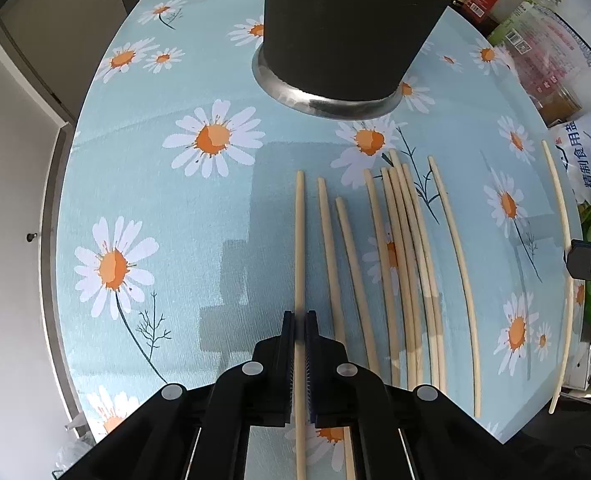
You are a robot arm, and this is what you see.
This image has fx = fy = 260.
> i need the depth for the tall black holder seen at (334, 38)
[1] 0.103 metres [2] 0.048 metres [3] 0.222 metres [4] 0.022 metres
[1] 0.103 metres
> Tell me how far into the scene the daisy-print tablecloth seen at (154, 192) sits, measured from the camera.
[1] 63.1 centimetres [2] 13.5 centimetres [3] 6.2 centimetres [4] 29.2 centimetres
[2] 13.5 centimetres
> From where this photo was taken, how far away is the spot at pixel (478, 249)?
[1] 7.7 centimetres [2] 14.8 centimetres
[2] 14.8 centimetres
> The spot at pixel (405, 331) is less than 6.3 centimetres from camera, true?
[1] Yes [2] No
[2] No
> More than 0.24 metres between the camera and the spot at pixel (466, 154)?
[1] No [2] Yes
[1] No
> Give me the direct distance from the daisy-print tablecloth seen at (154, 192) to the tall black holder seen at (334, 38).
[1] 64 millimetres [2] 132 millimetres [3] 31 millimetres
[2] 132 millimetres
